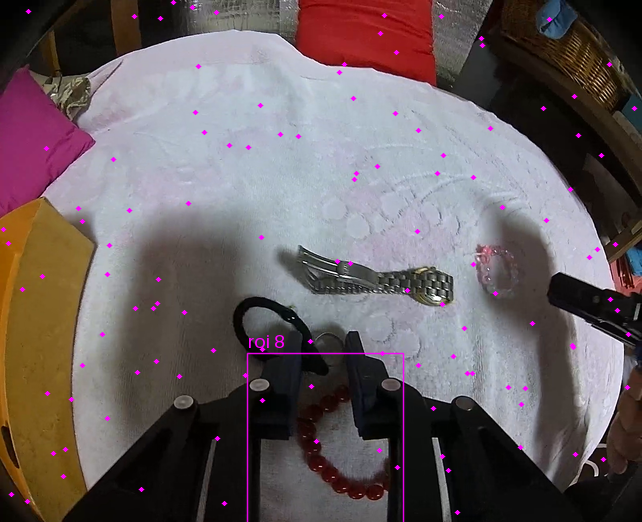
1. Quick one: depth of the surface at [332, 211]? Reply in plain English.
That's 16.1 centimeters.
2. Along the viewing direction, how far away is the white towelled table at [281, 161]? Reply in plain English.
Maybe 17.9 centimeters.
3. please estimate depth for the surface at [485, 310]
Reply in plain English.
Roughly 14.1 centimeters.
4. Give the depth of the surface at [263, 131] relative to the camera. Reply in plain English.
It's 19.9 centimeters away.
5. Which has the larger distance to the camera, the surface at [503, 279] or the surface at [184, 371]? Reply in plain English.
The farther one is the surface at [503, 279].
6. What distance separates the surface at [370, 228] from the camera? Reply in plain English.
The surface at [370, 228] sits about 15.8 centimeters away.
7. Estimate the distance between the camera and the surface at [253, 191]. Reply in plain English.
Its depth is about 16.3 centimeters.
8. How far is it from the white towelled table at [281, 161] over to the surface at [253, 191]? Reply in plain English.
I'd say 3.9 centimeters.
